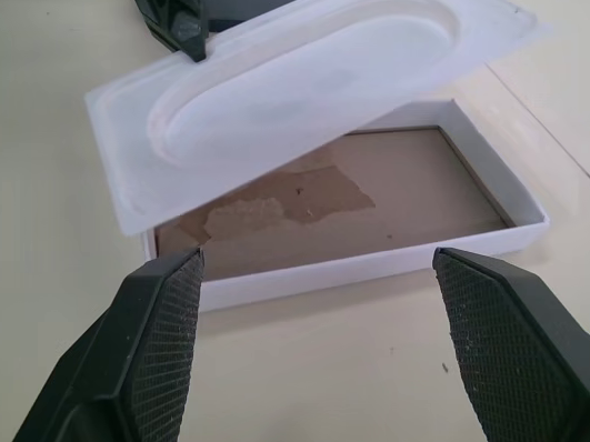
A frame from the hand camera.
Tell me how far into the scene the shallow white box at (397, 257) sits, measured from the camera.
approximately 19 centimeters
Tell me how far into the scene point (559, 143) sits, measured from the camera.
approximately 29 centimeters
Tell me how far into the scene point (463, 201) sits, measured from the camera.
approximately 24 centimeters
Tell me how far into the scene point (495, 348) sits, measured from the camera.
approximately 8 centimeters
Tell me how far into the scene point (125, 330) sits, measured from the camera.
approximately 6 centimeters
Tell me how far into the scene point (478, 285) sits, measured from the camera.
approximately 8 centimeters
